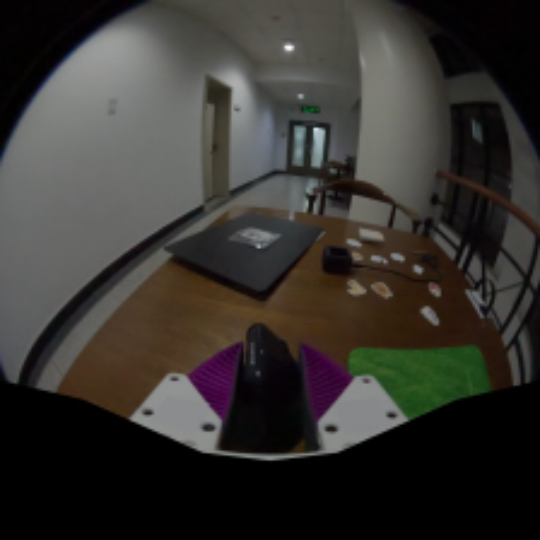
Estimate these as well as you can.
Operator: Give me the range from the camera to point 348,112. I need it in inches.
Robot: The depth is 182.8 inches.
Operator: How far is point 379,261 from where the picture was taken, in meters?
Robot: Around 0.410 meters.
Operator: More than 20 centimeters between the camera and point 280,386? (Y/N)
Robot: N
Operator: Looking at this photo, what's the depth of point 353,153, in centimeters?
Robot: Point 353,153 sits about 527.0 centimeters away.
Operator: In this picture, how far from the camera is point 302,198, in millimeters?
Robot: Estimated at 3736 millimeters.
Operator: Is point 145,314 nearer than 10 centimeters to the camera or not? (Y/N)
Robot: N
